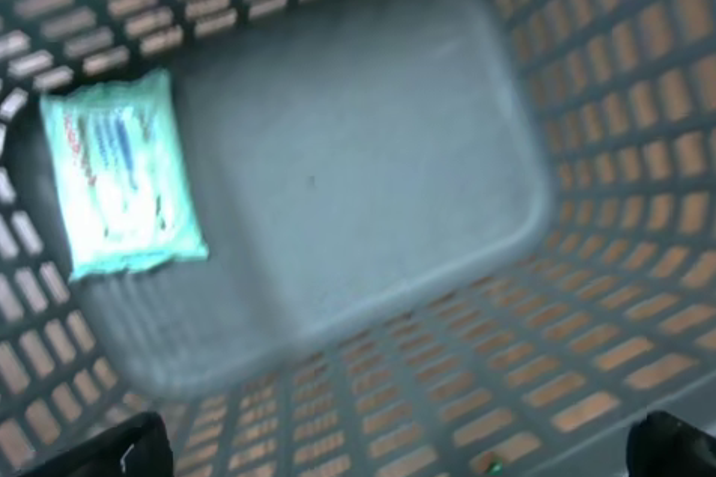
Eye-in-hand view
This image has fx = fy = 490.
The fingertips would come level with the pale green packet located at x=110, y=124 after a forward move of 259 mm.
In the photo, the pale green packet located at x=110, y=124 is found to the left of the gripper.
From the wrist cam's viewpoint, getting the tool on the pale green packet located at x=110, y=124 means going up.
